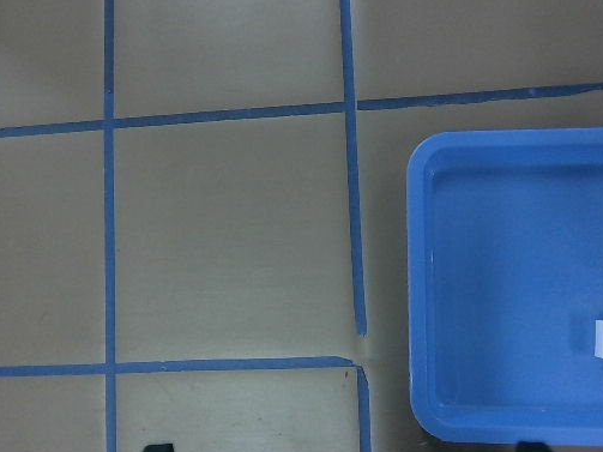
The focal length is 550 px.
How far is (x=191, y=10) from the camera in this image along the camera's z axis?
56.8 cm

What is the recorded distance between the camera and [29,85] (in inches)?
22.84

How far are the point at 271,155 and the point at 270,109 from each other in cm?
4.5

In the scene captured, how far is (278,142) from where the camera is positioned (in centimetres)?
54.1

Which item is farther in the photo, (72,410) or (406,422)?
(72,410)

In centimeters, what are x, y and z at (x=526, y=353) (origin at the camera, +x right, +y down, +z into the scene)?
(20.0, 11.3, 48.7)

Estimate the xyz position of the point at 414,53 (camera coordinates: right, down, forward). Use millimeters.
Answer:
(108, -165, 535)

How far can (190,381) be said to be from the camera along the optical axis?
1.717 feet

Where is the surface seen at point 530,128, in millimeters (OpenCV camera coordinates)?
(211, -89, 512)

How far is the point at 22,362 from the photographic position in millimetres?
546

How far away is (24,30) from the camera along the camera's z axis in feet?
1.930

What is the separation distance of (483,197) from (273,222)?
196 millimetres

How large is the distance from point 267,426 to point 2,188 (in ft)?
1.177

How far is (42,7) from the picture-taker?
23.18 inches

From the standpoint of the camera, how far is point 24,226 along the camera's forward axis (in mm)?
563

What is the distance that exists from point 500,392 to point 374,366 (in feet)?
0.371

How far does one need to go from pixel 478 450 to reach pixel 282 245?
10.08 inches

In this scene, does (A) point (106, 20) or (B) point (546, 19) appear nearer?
(B) point (546, 19)

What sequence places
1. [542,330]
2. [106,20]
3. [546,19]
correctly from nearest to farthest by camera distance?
[542,330] < [546,19] < [106,20]

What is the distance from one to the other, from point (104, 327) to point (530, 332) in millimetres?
399

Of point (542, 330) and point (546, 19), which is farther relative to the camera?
point (546, 19)

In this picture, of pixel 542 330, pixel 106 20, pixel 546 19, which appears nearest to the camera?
pixel 542 330

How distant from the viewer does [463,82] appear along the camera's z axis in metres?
0.526
